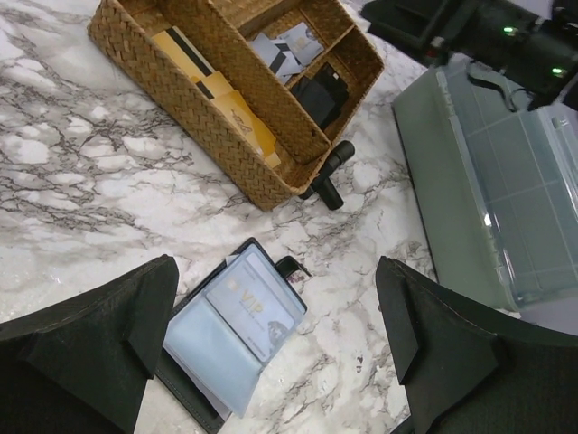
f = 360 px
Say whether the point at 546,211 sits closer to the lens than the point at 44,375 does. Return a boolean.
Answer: false
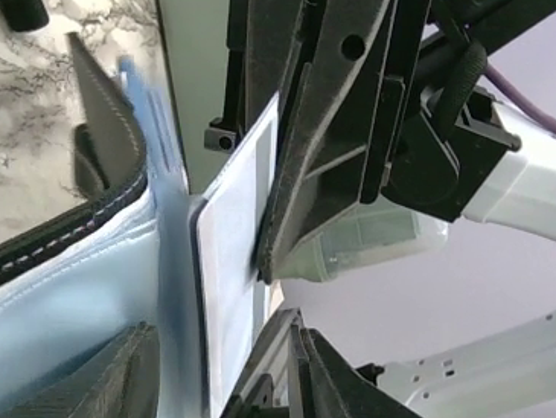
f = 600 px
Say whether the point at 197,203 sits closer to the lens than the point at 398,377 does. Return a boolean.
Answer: true
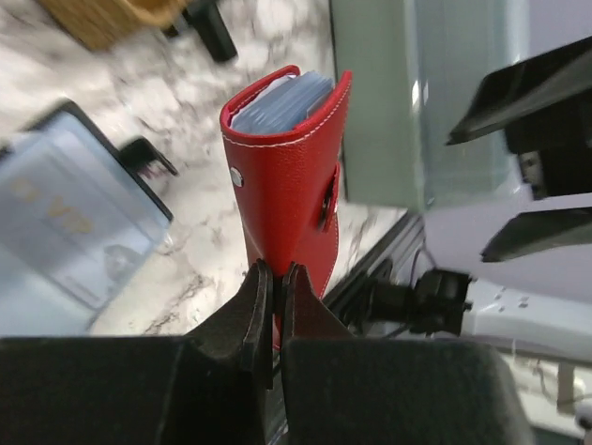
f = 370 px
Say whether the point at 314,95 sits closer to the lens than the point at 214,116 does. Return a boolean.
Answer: true
